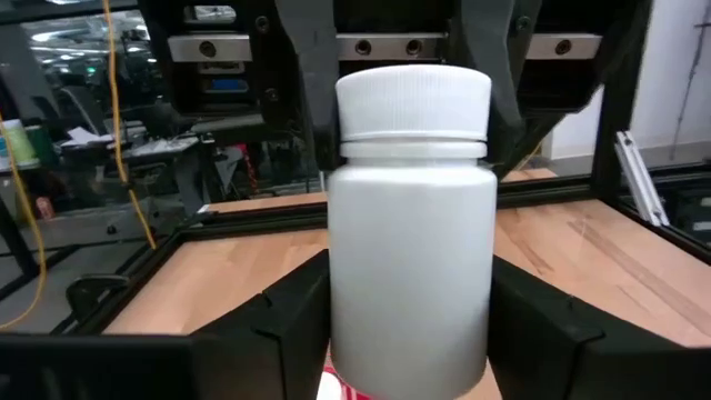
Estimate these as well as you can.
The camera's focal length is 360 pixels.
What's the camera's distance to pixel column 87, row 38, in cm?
Somewhere near 304.6 centimetres.
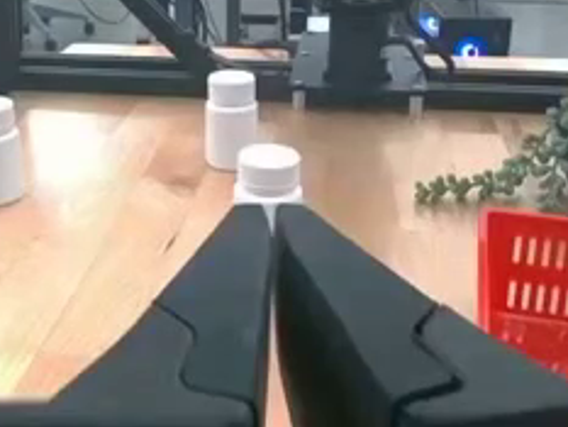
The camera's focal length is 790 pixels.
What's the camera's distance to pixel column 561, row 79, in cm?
Somewhere near 78.3 centimetres.
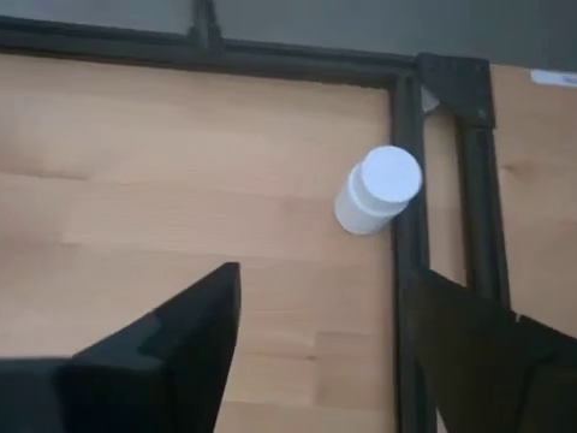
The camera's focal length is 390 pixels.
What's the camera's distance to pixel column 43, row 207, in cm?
Somewhere near 27.2 centimetres.
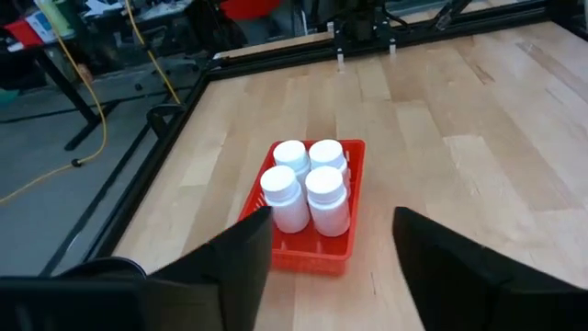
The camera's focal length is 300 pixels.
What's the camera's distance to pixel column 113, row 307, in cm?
Somewhere near 3.7 centimetres.
